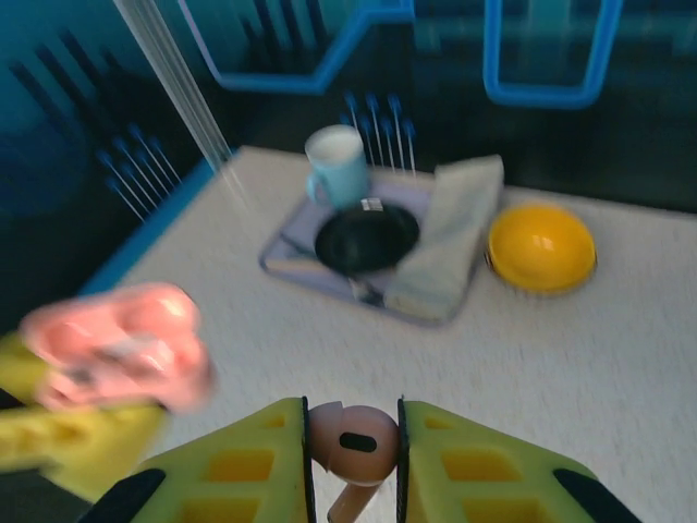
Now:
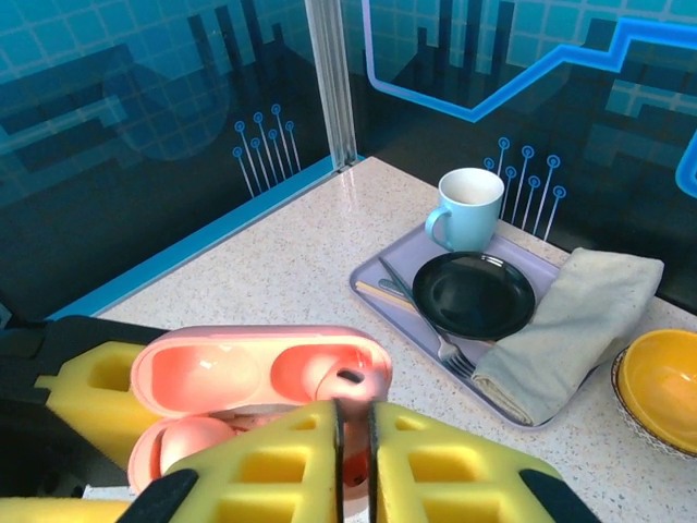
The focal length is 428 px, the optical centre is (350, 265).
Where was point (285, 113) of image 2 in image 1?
[146, 131]
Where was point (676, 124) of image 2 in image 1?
[470, 46]
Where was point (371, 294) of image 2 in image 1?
[283, 269]
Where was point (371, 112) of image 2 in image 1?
[229, 107]
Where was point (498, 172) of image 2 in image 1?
[355, 125]
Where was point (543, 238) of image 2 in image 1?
[412, 167]
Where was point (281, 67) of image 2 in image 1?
[124, 89]
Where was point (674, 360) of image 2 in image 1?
[526, 230]
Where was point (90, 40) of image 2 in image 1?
out of view
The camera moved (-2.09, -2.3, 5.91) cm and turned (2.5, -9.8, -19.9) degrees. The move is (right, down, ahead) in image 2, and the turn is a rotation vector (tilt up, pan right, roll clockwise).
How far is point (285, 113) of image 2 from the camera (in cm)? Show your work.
Match in image 1: (146, 131)
Lens distortion: small
With the camera's turn undone = (146, 131) rotated by (-2.5, 9.8, 19.9) degrees = (280, 112)
Parallax in x = 280 − 285 = -5 px, too small to triangulate
Estimated depth ≈ 75.5 cm
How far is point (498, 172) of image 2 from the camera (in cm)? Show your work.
Match in image 1: (355, 125)
Lens distortion: small
With the camera's turn undone = (355, 125) rotated by (-2.5, 9.8, 19.9) degrees = (472, 165)
Parallax in x = 472 − 498 = -26 px
Pixels from centre = 472 − 350 = 122 px
Depth = (focal length × move right − pixels from centre × move ahead) ÷ parallax = (428 × (-2.09) − 122 × 5.91) ÷ (-26) = (-894.52 − 721.02) ÷ (-26) = -1615.54 ÷ (-26) = 62.1 cm
